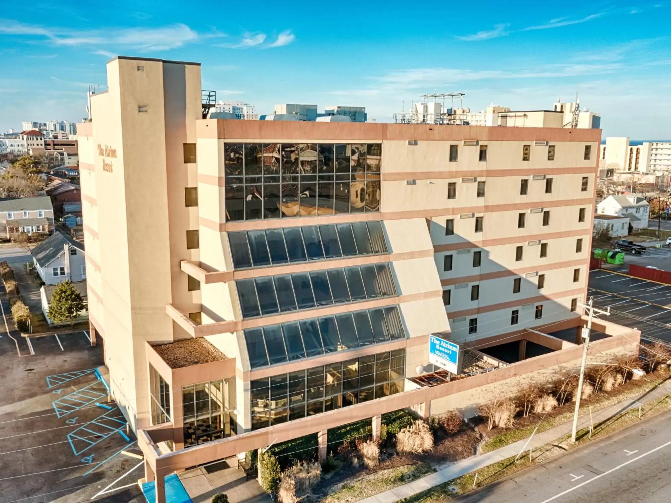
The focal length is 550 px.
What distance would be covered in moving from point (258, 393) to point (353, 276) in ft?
29.9

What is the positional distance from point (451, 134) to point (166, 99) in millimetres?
19090

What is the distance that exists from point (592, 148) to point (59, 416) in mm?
44934

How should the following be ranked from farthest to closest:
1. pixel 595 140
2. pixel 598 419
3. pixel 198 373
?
pixel 595 140, pixel 598 419, pixel 198 373

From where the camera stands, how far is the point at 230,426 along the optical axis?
31.2m

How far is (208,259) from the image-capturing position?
3248 centimetres

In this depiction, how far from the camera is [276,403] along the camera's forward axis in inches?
1199

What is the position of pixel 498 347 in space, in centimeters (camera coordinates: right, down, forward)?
(1409, 831, 4802)

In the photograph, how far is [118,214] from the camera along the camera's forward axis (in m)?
32.8

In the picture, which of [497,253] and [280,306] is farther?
[497,253]

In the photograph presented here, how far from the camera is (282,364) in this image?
29.9 m

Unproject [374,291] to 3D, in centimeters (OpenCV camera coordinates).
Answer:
(240, 250, 3420)

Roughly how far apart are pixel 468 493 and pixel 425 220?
56.7 ft

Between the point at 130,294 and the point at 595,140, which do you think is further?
the point at 595,140

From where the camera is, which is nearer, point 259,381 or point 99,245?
point 259,381

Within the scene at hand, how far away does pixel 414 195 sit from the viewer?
123 feet

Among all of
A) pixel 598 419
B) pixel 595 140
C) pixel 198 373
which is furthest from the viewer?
pixel 595 140

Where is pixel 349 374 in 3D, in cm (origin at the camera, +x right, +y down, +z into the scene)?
(83, 726, 3259)

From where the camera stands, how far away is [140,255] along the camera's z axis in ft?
106

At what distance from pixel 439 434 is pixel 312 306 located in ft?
36.5

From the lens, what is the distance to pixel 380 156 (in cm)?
3549

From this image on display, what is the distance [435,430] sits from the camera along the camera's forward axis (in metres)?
33.8

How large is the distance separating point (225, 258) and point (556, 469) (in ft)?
71.6
